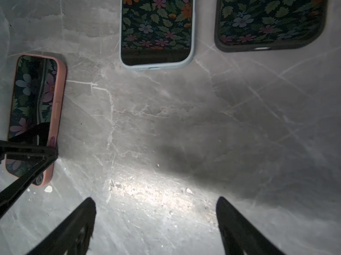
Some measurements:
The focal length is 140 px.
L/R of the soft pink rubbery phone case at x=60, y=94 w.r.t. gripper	left
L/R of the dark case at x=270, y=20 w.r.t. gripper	right
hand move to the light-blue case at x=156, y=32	0.5 centimetres to the right, then 9.8 centimetres up, then 9.4 centimetres forward
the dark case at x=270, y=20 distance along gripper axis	7.1 centimetres
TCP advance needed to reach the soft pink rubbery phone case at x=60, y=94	10.9 centimetres
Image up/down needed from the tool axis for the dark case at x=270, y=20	up
